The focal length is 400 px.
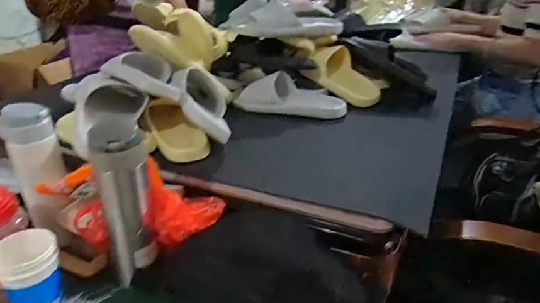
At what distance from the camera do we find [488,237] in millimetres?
705

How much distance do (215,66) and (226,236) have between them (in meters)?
0.566

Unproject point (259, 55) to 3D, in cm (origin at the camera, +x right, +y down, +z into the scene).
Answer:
(-2.4, -21.9, 91.3)

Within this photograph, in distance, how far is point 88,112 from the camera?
65.4cm

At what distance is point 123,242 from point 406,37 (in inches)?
39.90

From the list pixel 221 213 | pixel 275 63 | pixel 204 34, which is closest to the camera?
pixel 221 213

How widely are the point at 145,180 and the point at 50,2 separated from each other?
3.357 ft

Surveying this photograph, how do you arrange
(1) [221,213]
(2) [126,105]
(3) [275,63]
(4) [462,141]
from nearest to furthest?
(1) [221,213], (2) [126,105], (3) [275,63], (4) [462,141]

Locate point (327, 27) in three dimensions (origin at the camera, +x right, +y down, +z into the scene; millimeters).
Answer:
(123, -263, 858)

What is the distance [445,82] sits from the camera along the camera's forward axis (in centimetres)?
114.1

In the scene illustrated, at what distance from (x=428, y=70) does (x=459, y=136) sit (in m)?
0.252

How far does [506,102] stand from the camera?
138.2 cm

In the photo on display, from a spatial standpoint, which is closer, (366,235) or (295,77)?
(366,235)

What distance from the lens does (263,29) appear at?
873mm

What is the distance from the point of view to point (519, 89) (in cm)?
135.4

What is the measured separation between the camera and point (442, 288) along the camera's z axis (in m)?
0.833

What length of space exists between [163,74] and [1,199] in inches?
14.74

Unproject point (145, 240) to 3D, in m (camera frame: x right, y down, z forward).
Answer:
(-0.170, 0.122, 0.551)

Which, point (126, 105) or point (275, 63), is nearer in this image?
point (126, 105)

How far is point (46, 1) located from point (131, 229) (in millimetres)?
1044

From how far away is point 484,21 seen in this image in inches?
49.88

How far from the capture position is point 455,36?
4.055ft

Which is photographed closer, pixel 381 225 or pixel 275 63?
pixel 381 225
